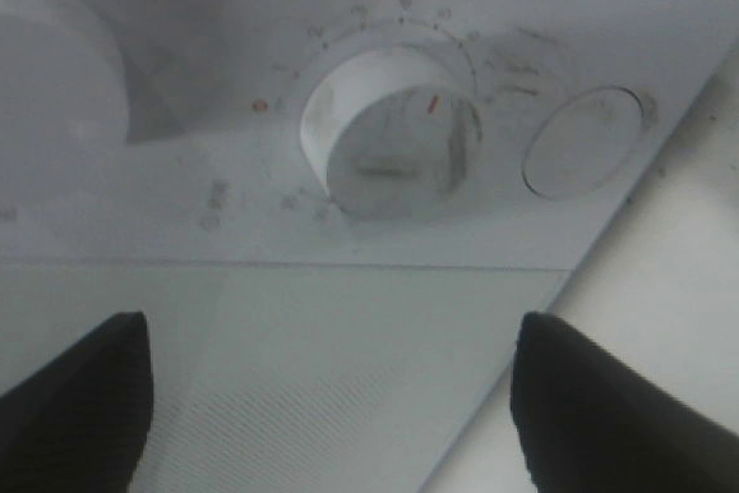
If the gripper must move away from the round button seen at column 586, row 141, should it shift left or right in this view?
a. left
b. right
a. left
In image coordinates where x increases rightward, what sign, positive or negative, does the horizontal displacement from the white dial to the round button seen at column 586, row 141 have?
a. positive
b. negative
a. positive
